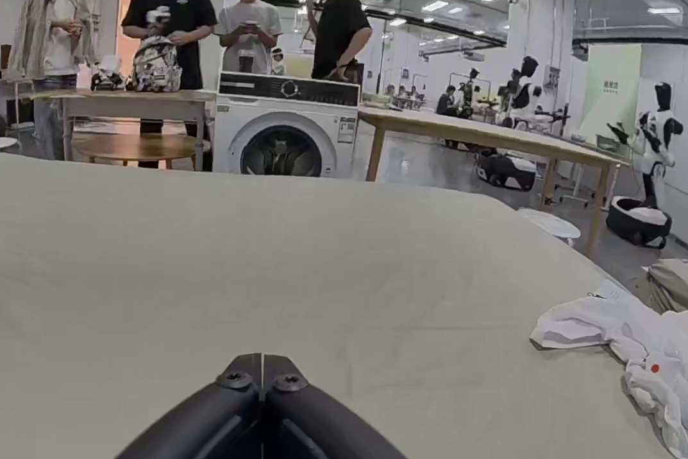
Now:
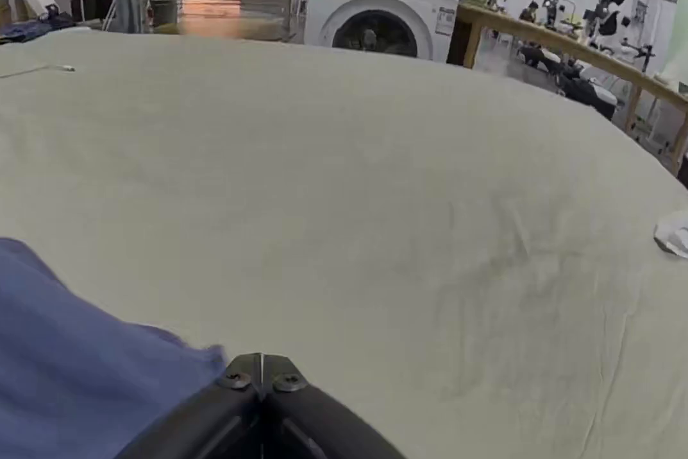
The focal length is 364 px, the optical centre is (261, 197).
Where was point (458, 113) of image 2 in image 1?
[331, 240]
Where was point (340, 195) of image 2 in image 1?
[180, 350]
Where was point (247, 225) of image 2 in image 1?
[94, 381]
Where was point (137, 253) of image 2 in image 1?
[7, 402]
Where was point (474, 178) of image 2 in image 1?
[322, 316]
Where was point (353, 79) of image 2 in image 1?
[233, 214]
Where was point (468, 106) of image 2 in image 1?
[344, 229]
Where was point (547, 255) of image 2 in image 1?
[383, 391]
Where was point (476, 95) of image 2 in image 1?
[358, 213]
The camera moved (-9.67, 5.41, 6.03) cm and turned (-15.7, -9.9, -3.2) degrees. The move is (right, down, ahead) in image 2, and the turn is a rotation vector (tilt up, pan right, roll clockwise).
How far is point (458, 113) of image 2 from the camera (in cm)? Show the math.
Match in image 1: (331, 240)
Lens distortion: too large to triangulate
Depth by eye: about 53.6 cm
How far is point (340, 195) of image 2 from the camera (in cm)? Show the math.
Match in image 1: (180, 350)
Lens distortion: too large to triangulate
Depth by eye: about 32.5 cm
